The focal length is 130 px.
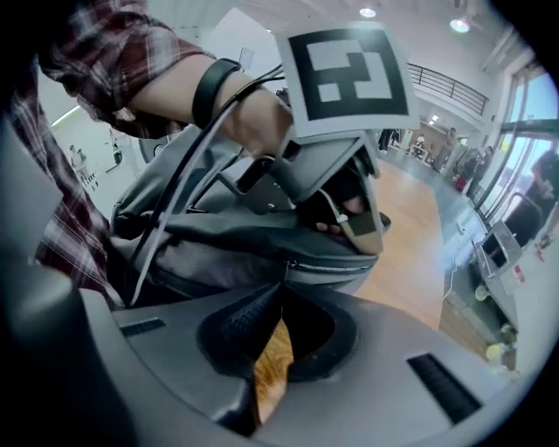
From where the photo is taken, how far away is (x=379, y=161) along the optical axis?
59.8cm
